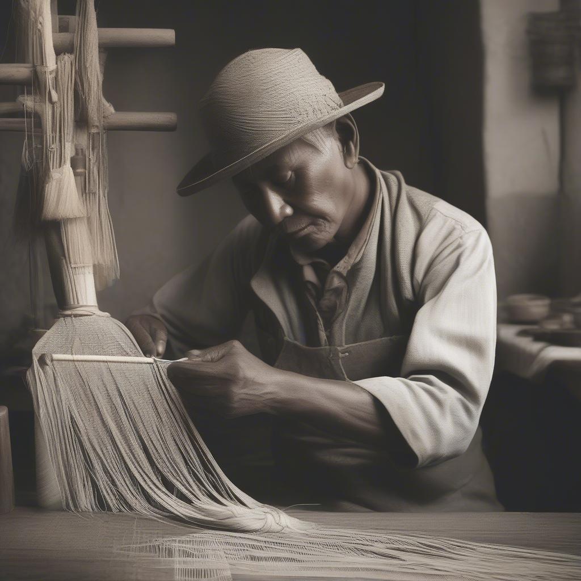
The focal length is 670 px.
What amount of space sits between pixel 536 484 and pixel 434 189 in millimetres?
669

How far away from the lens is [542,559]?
3.29 feet

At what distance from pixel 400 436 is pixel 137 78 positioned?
0.91 metres

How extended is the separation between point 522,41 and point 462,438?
2.61ft

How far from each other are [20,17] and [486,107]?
906 mm

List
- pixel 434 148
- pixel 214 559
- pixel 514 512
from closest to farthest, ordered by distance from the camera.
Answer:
pixel 214 559
pixel 514 512
pixel 434 148

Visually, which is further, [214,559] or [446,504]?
[446,504]

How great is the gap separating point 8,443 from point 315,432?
1.81ft

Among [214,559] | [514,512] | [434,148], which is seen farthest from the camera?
[434,148]

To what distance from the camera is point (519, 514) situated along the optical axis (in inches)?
45.7

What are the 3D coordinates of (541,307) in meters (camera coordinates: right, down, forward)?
(0.52, 0.03, 1.40)

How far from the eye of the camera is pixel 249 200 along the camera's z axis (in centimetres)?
118

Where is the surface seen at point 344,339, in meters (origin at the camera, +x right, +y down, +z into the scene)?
(0.10, 0.09, 1.25)

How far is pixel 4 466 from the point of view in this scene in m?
1.12

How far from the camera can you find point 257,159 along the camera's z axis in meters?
1.09

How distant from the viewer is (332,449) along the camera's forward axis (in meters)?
1.29

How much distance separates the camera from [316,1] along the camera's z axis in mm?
1373

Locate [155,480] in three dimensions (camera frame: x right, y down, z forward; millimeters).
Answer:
(-227, 319, 1122)

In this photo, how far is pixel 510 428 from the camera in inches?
57.3

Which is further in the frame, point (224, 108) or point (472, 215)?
point (472, 215)

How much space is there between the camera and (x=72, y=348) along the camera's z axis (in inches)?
44.5

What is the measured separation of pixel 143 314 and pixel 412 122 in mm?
699

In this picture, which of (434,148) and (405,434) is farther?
(434,148)
